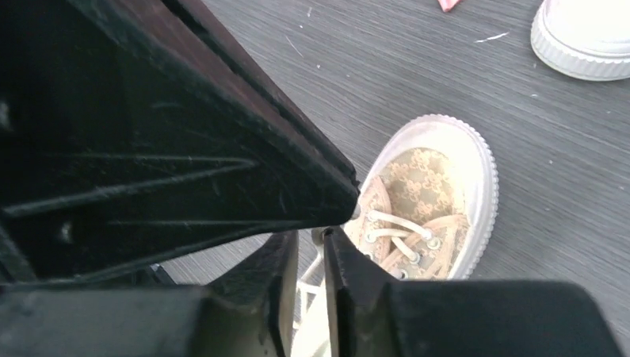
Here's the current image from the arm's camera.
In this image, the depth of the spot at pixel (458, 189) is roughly 23.1 cm.
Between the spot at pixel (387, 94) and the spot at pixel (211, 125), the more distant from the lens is the spot at pixel (387, 94).
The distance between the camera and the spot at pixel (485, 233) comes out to 23.7 cm.
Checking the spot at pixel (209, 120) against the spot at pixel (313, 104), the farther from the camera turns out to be the spot at pixel (313, 104).
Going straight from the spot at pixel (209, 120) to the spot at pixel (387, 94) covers 27.0 cm.
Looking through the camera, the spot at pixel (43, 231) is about 6.8 cm away.
